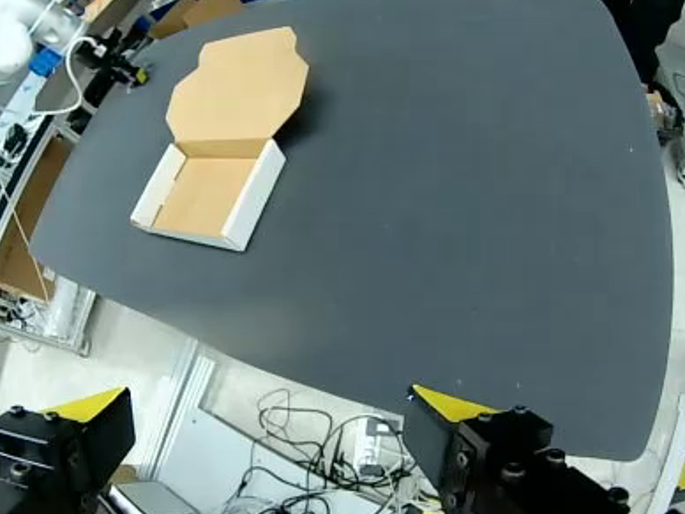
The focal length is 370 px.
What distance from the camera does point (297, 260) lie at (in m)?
0.407

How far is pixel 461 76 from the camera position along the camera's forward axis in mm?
434

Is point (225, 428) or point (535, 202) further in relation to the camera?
point (225, 428)

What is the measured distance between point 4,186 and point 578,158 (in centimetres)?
173.5

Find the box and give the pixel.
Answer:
[218,147]

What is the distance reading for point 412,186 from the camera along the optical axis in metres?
0.397

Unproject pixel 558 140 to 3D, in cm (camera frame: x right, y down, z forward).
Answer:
(25.2, -13.0, 35.9)

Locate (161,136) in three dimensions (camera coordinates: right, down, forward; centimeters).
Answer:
(-32.9, -22.9, 60.9)

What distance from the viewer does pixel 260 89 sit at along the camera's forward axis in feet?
1.519

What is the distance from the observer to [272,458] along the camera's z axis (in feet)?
3.189

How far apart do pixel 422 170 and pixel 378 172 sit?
5.1 cm

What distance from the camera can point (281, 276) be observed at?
40.6cm

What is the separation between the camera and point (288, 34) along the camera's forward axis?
45.3 cm

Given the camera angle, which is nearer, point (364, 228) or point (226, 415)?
point (364, 228)

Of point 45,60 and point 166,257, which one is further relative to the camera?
point 45,60

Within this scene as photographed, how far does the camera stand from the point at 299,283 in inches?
15.55

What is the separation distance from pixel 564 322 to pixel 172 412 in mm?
1327

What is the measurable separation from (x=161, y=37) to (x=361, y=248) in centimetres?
245.1
